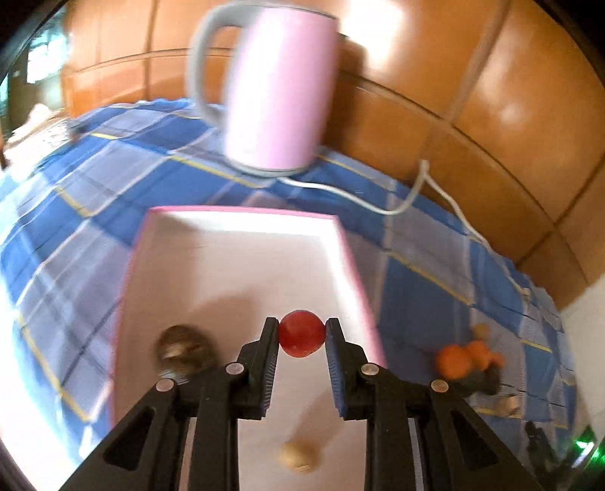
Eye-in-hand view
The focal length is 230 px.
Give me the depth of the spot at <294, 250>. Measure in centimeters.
23.3 centimeters, roughly.
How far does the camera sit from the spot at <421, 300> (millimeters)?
249 millimeters or so.
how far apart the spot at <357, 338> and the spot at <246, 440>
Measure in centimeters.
Approximately 11.9 centimeters.
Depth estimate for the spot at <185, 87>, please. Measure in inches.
16.4 inches.
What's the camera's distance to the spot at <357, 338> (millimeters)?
Depth: 182 millimeters.
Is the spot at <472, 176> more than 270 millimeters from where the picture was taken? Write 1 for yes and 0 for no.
1
